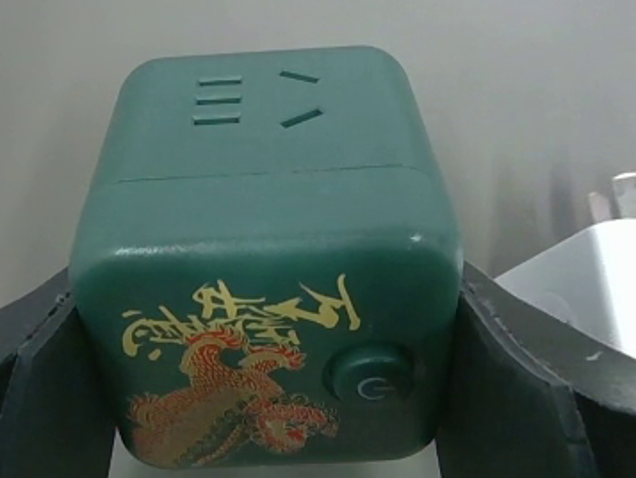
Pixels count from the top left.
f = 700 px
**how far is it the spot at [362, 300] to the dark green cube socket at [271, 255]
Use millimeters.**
Measured point to point, the spot at [362, 300] and the dark green cube socket at [271, 255] are 15 mm apart.

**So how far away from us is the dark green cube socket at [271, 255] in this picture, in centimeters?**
In this image, the depth of the dark green cube socket at [271, 255] is roughly 9.6 cm.

